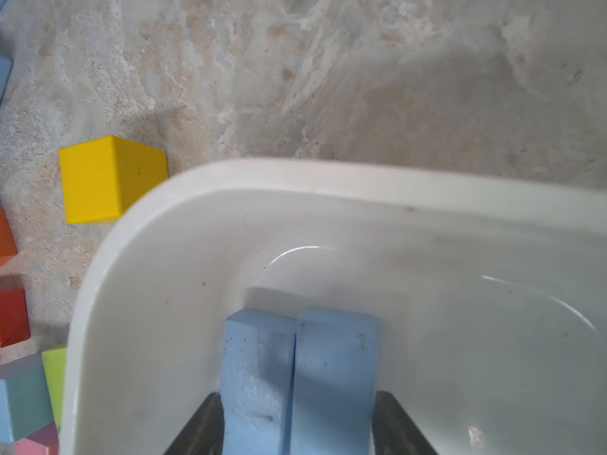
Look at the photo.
how far from the lime-green block seen at (54, 357) are the gripper tips right now
In mm, please. 142 millimeters.
how far from the yellow cube seen at (112, 169) are the gripper tips right now
In mm, please. 108 millimeters.
